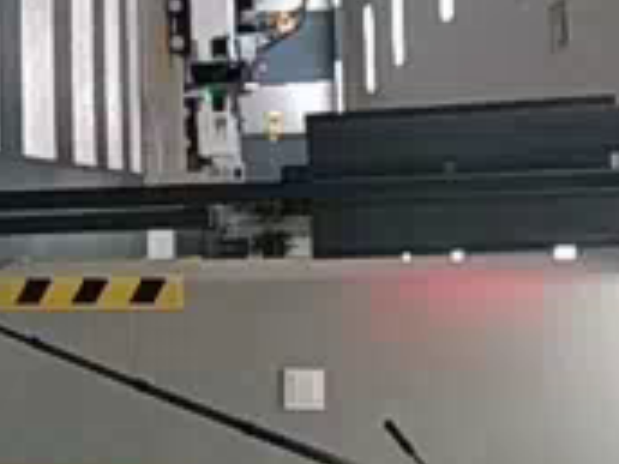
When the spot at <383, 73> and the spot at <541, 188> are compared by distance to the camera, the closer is the spot at <541, 188>.
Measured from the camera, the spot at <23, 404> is 2.48 meters away.
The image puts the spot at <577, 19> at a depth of 4.37 meters.
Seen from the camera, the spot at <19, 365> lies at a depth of 2.48 meters.
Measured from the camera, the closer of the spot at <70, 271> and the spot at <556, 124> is the spot at <556, 124>.
